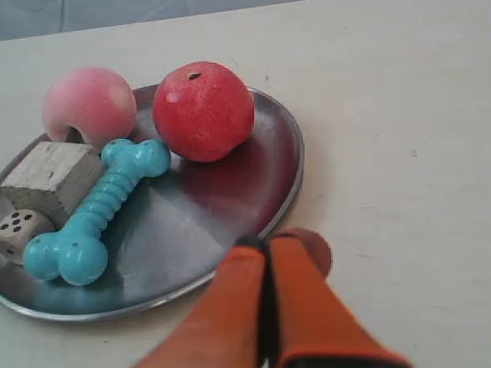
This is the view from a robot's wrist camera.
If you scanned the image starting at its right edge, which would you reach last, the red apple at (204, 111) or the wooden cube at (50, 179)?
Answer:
The wooden cube
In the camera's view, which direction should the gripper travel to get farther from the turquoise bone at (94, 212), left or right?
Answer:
Right
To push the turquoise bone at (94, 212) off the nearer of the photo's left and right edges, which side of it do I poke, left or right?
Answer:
Right
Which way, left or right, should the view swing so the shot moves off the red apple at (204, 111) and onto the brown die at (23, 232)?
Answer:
Left
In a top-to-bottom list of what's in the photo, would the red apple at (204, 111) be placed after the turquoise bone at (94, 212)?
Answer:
No
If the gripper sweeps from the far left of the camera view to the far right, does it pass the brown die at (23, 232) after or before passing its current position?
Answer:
Before
